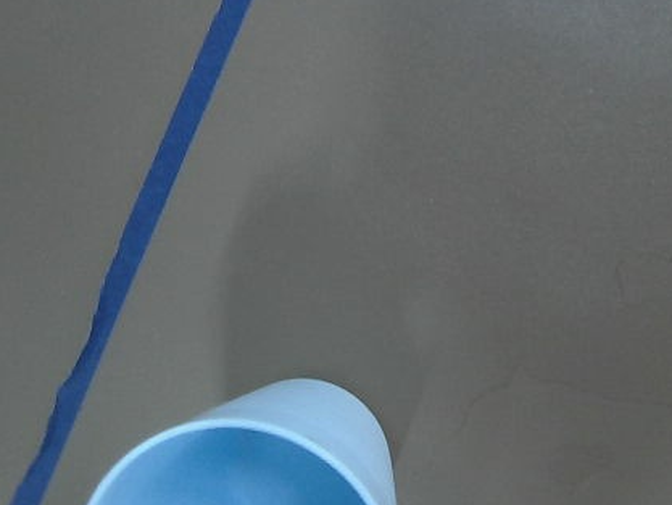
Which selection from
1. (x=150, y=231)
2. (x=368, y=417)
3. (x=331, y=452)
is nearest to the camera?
(x=331, y=452)

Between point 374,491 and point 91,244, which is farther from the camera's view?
point 91,244

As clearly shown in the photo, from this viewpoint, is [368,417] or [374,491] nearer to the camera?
[374,491]

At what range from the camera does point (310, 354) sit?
0.841 feet

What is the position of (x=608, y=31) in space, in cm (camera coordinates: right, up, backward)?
(8.9, 7.2, -23.4)

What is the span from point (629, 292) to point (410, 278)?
7.2 centimetres

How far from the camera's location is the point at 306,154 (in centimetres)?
25.2

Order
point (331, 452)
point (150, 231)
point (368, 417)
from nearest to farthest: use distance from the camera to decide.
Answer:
point (331, 452), point (368, 417), point (150, 231)

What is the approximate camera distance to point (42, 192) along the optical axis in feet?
0.88

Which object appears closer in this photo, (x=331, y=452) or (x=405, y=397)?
(x=331, y=452)

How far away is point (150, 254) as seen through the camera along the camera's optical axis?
263 millimetres

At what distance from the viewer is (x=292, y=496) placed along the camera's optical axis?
248 mm

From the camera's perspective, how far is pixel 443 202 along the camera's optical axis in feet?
0.81

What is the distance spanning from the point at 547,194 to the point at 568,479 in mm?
94

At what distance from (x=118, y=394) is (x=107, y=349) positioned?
16mm

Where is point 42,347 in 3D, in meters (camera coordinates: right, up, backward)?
(-0.102, -0.033, -0.271)

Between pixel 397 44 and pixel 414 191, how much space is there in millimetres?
50

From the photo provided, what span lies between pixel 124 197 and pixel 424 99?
109 millimetres

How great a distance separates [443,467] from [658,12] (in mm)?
166

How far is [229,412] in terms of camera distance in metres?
0.19

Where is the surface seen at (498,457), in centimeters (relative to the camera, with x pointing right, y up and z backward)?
(5.4, -6.8, -24.9)

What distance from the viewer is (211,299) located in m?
0.26

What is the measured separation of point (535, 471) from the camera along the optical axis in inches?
9.73
